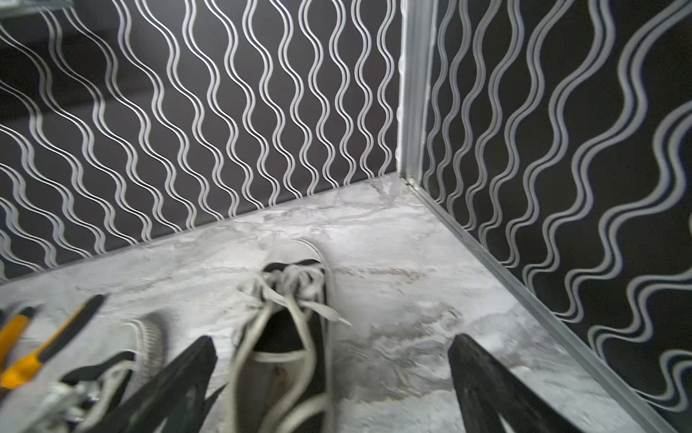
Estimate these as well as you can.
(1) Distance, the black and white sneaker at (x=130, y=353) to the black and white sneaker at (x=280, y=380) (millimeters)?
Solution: about 183 millimeters
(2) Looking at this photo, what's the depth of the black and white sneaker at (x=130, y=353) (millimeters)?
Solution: about 254 millimeters
